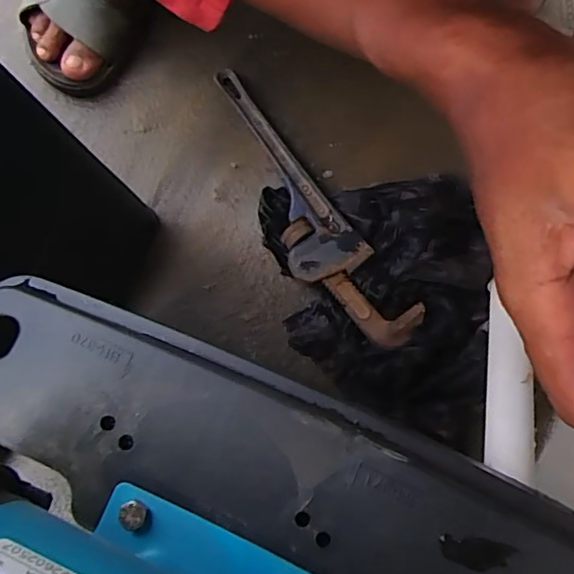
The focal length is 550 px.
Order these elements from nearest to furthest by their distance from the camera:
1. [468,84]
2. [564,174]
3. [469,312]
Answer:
[564,174]
[468,84]
[469,312]

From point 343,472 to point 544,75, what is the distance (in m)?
0.148

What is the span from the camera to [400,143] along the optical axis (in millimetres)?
485

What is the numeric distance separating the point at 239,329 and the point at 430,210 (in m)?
0.181

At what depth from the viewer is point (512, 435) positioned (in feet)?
0.794

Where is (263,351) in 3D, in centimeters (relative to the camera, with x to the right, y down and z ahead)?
(-1.9, 5.2, 44.2)

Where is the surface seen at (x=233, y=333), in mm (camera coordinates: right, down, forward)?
(-44, 38, 444)

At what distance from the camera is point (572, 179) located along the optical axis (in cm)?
14.1

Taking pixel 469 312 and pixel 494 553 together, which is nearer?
pixel 494 553

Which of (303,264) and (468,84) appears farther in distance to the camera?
(303,264)

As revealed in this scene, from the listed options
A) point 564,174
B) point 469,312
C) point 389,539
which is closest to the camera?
point 564,174

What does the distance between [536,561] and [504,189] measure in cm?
13.0

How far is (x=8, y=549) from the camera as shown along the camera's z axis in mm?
125

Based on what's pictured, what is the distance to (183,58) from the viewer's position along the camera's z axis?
49.0cm

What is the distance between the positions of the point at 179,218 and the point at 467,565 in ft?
1.151

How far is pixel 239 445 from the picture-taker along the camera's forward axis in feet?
0.692

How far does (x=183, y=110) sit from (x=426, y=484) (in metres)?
0.394

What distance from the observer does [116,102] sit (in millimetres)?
490

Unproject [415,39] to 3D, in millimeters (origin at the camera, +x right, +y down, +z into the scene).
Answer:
(46, -90, 198)

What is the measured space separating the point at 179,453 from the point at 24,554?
0.291ft

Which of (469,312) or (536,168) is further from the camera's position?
(469,312)

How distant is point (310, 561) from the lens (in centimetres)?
20.2

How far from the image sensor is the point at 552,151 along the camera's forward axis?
14.6 cm
